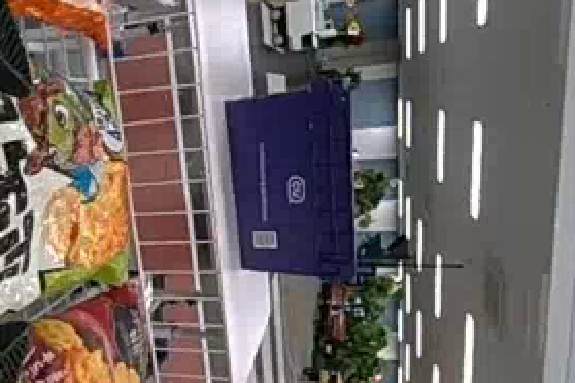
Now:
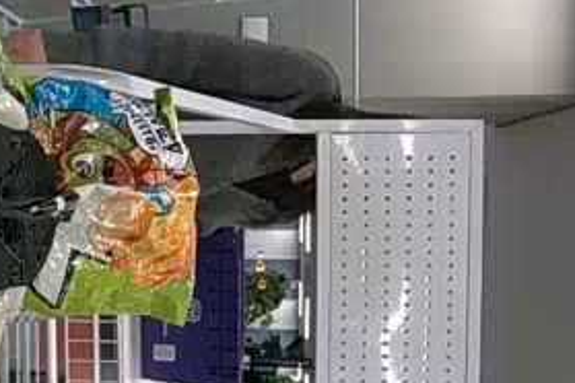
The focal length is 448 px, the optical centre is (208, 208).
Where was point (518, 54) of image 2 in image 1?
out of view
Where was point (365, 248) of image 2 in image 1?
out of view
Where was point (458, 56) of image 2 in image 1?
out of view
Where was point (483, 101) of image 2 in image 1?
out of view
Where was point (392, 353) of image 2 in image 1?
out of view
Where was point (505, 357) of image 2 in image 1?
out of view
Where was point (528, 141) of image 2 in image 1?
out of view
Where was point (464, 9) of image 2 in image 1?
out of view
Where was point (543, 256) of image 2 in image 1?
out of view
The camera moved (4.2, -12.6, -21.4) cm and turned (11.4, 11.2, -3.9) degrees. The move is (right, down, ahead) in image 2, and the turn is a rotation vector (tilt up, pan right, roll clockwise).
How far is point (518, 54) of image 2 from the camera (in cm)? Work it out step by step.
Same point in image 1: out of view, so can't triangulate
Estimated depth ~ 205.1 cm
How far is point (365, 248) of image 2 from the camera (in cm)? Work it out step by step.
Same point in image 1: out of view, so can't triangulate
Estimated depth ~ 54.1 cm
